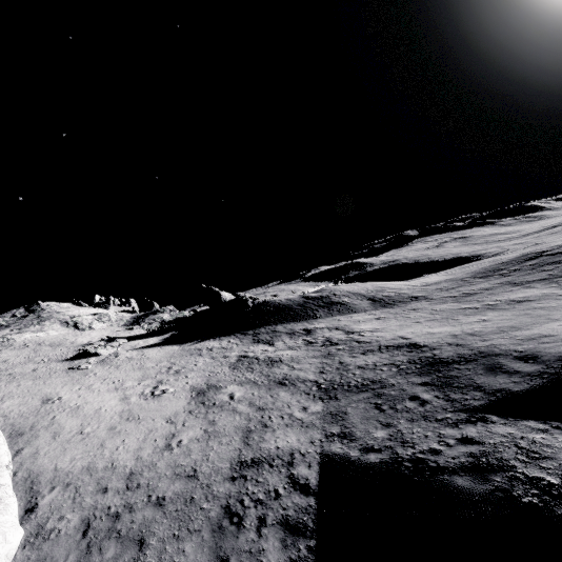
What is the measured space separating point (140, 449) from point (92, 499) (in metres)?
2.31

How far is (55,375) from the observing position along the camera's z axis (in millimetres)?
23383

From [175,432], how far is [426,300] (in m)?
21.9

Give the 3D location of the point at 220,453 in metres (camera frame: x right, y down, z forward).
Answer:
(-1.98, 5.65, 11.17)

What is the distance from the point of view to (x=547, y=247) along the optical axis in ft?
105

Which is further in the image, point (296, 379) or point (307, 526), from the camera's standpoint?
point (296, 379)

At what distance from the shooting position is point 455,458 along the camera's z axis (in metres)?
7.57

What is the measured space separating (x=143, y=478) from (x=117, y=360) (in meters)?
17.9

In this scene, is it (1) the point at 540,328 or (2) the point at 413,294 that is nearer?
(1) the point at 540,328

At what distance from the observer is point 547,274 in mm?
23244

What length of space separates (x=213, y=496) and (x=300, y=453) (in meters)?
2.71

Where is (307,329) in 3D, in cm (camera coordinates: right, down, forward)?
(218, 399, 2736)

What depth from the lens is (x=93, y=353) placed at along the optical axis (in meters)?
28.0

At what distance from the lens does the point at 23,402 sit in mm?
18630

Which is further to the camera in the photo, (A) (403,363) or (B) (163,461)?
(A) (403,363)

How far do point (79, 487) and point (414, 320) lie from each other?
63.4ft

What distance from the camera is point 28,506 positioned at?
1030 cm

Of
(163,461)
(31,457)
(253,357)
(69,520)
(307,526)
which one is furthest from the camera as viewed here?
(253,357)

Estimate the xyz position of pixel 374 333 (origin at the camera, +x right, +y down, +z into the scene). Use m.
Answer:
(6.03, 3.39, 21.82)

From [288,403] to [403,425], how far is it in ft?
17.2

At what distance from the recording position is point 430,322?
20.5m

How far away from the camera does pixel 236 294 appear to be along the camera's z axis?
36.8 metres

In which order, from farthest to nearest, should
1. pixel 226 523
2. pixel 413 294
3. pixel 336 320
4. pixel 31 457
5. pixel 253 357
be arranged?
pixel 413 294 → pixel 336 320 → pixel 253 357 → pixel 31 457 → pixel 226 523
